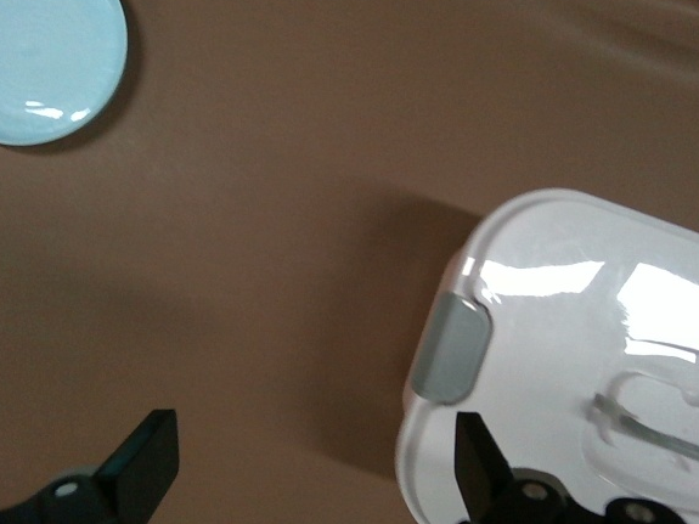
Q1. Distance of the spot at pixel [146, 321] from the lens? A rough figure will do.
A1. 43 cm

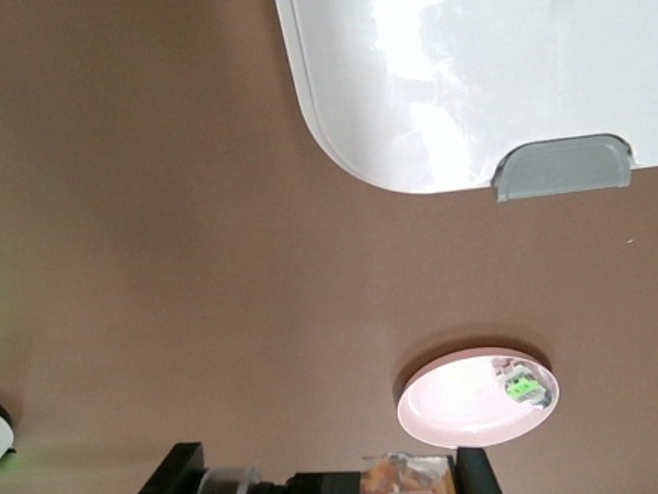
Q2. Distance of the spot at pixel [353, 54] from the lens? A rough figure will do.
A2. 24 cm

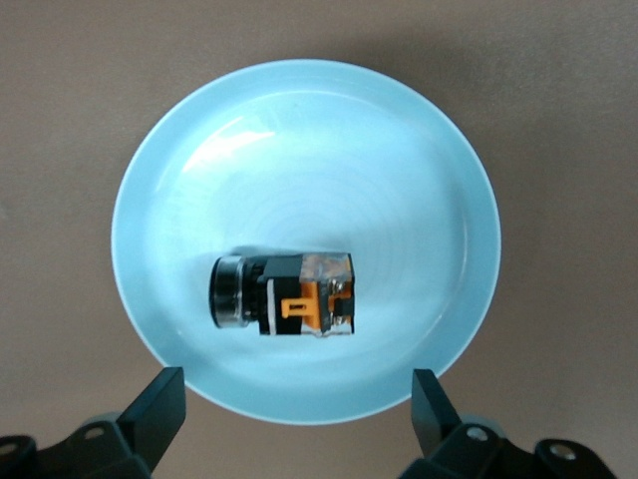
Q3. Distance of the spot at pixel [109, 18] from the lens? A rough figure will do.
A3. 17 cm

